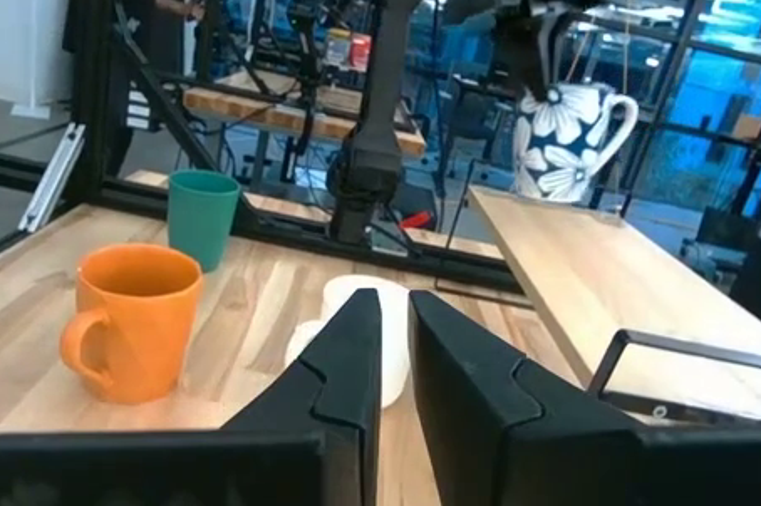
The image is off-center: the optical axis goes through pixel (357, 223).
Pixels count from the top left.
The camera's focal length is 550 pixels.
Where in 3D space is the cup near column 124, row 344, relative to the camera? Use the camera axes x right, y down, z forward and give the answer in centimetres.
(-15.9, 8.9, 37.6)
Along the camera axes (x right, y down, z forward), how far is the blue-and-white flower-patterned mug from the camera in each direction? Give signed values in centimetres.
(20.5, -6.1, 53.1)
